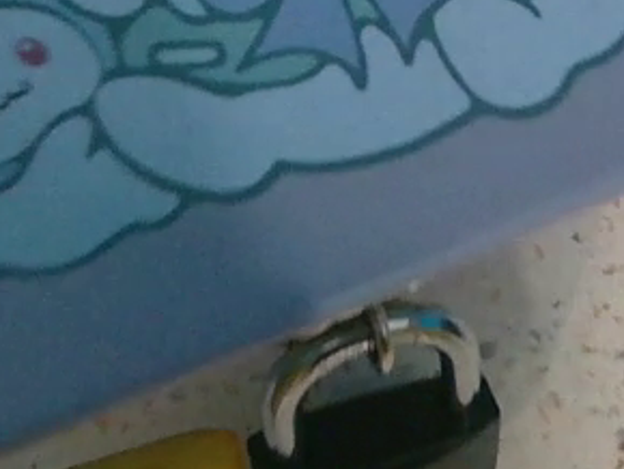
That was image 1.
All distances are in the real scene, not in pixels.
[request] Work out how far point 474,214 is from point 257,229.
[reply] 1.7 centimeters
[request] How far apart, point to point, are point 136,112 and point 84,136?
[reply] 0.4 centimeters
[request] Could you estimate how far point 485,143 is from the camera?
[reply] 6.5 centimeters
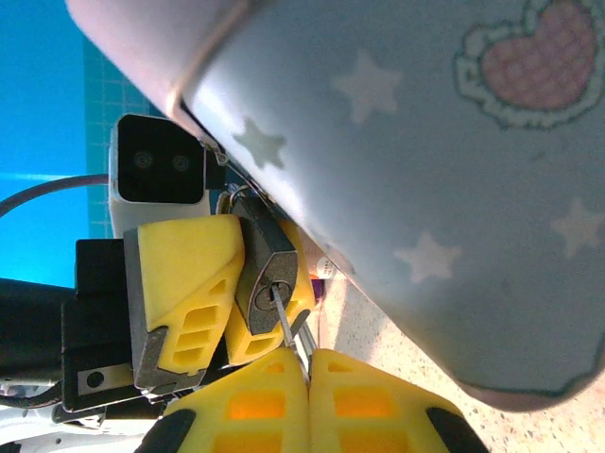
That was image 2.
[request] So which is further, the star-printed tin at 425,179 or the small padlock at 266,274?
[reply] the small padlock
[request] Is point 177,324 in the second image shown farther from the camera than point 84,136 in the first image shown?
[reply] yes
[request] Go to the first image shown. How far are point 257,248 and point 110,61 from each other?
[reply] 1.8 centimeters
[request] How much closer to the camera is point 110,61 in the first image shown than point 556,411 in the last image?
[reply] 7.7 centimeters
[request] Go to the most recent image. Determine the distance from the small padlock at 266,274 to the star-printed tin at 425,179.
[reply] 6.1 centimeters
